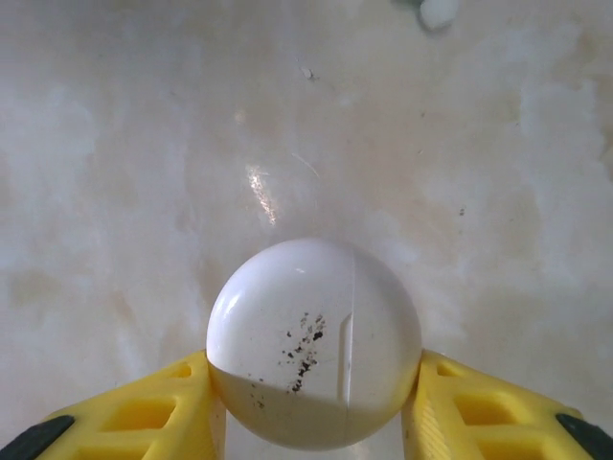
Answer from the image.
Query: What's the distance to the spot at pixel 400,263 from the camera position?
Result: The spot at pixel 400,263 sits about 0.128 m away.
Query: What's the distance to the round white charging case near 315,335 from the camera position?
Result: The round white charging case near 315,335 sits about 0.077 m away.
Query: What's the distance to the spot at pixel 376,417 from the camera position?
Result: The spot at pixel 376,417 sits about 0.078 m away.
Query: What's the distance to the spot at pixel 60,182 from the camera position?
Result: The spot at pixel 60,182 sits about 0.123 m away.
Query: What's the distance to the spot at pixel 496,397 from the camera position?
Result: The spot at pixel 496,397 sits about 0.069 m away.
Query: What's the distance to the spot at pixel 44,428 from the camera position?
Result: The spot at pixel 44,428 sits about 0.061 m away.
